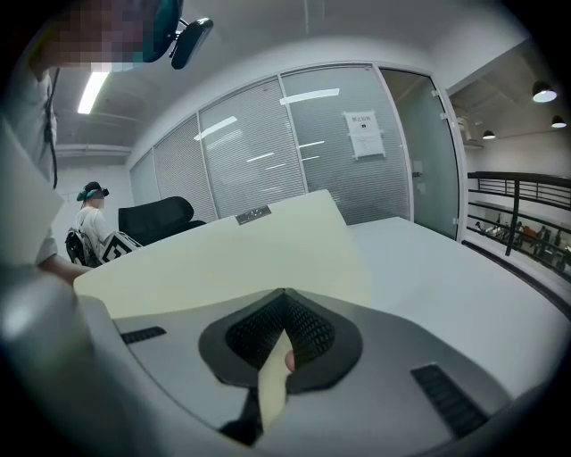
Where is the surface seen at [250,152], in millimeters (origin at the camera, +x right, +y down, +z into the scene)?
(-372, -737, 1245)

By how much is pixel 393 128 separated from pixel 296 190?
116.2 cm

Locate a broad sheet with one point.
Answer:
(222,259)

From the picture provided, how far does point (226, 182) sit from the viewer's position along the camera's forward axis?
1.372 meters

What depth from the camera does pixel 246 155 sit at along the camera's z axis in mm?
1260

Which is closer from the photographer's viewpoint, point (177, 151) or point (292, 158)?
point (292, 158)

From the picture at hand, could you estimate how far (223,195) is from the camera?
1417 millimetres

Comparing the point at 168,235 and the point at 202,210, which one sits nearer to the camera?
the point at 168,235

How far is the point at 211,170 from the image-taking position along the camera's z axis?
136.7 cm

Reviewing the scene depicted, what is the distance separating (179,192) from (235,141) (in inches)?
41.29

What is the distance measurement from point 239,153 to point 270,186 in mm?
500

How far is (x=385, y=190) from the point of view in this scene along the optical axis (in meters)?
1.109

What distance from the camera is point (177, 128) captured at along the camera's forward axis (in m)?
1.297

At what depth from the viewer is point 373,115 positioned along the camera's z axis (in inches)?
37.07

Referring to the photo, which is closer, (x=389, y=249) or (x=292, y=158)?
(x=389, y=249)

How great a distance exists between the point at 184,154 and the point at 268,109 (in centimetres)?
120.1

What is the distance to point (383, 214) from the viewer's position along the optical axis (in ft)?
3.843

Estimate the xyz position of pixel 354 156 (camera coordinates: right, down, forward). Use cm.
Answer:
(62.3, -63.1, 109.4)
